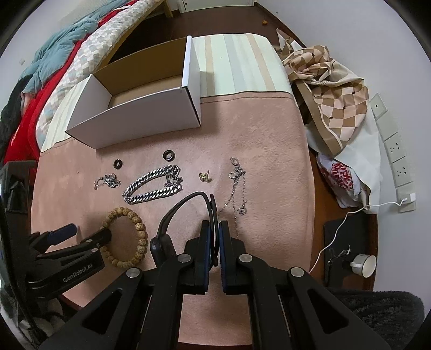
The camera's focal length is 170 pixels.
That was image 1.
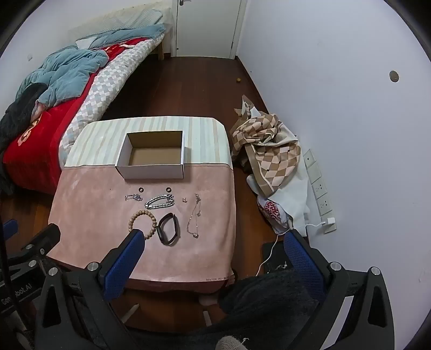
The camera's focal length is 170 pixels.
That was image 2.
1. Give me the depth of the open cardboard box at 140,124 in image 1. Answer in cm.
17.7 centimeters
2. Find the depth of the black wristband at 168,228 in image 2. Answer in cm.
39.4 centimeters
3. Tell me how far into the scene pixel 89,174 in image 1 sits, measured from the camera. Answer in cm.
20.8 centimeters
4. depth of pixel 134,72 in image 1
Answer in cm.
20.5 centimeters
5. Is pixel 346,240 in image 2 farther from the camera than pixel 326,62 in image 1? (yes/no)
yes
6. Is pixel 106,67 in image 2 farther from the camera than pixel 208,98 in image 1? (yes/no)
yes
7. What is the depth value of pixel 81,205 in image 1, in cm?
19.8 centimeters
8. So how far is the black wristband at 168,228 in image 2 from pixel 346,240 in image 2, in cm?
70.8 centimeters
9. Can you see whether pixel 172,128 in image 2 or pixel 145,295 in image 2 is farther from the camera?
pixel 145,295 in image 2
